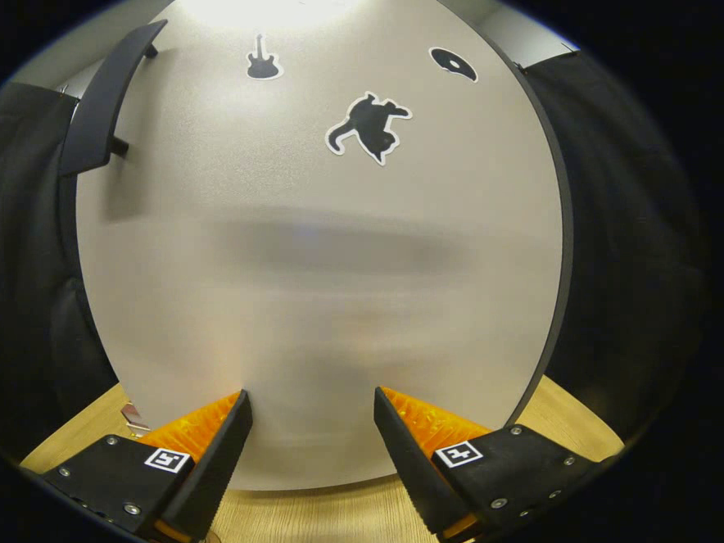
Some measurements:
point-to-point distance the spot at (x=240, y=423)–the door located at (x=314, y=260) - 12 centimeters
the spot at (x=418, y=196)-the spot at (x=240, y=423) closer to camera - the spot at (x=240, y=423)
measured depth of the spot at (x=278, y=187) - 14 centimeters
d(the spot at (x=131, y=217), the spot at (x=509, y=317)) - 30 centimeters
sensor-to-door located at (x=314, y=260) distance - 15 centimeters
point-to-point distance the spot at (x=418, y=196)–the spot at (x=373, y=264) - 6 centimeters
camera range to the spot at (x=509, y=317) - 21 centimeters
